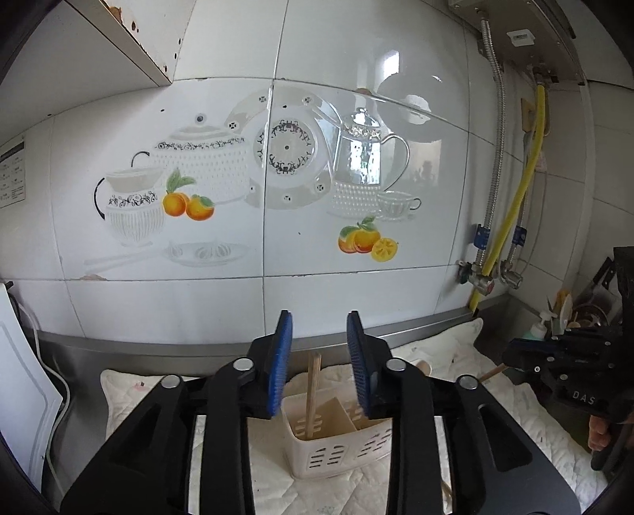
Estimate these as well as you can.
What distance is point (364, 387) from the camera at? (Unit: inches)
3.0
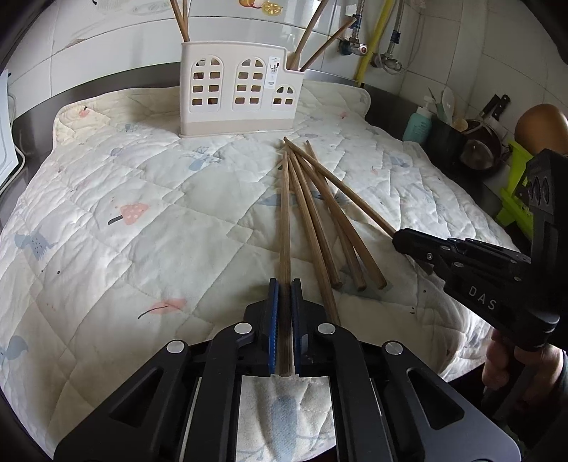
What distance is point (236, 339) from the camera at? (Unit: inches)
2.8
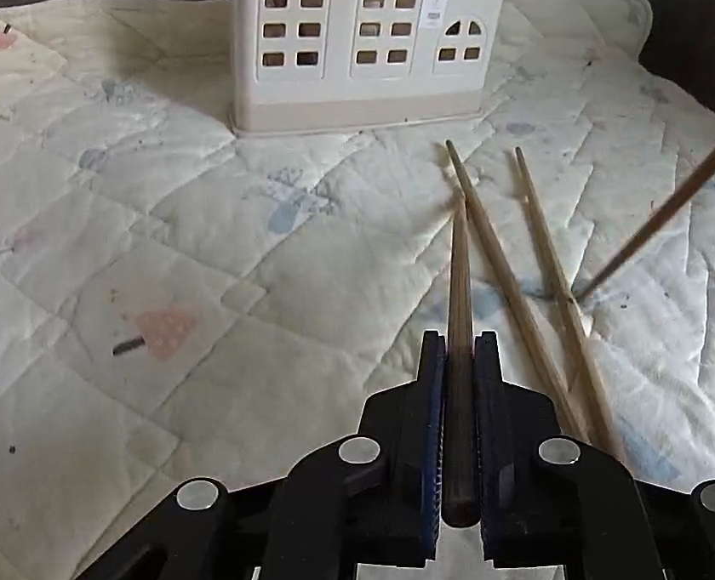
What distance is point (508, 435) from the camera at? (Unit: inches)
3.4
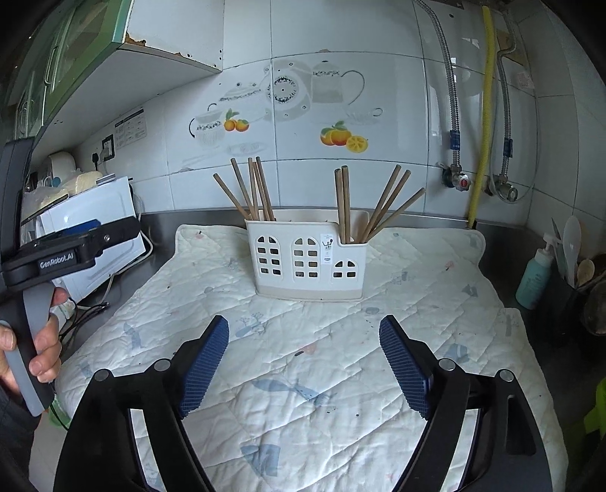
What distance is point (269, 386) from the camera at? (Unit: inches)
9.9
